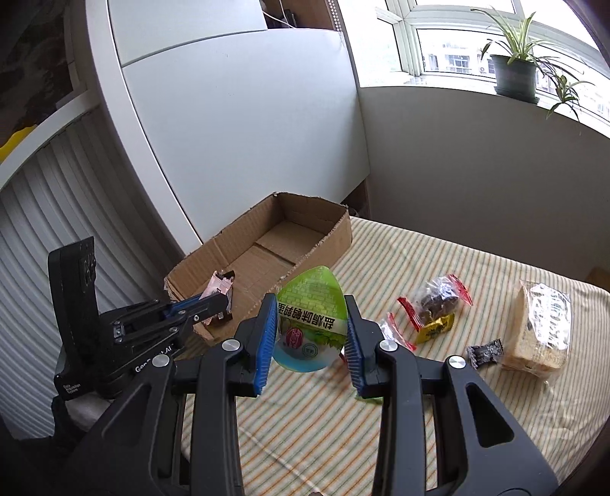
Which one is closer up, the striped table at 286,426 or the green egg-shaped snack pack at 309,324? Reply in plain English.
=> Checking the striped table at 286,426 against the green egg-shaped snack pack at 309,324, the one with less depth is the green egg-shaped snack pack.
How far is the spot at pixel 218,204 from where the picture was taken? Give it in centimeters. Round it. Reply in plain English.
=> Relative to the camera, the spot at pixel 218,204 sits at a depth of 40 centimeters.
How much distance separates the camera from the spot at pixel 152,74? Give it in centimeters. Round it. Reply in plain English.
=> The spot at pixel 152,74 has a depth from the camera of 23 centimeters.
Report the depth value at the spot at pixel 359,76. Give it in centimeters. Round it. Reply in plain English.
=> The spot at pixel 359,76 has a depth from the camera of 60 centimeters.
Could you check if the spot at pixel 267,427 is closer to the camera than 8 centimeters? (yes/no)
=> no
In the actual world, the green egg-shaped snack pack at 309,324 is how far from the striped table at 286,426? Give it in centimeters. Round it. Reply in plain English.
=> Straight-line distance, the green egg-shaped snack pack at 309,324 to the striped table at 286,426: 17 centimeters.
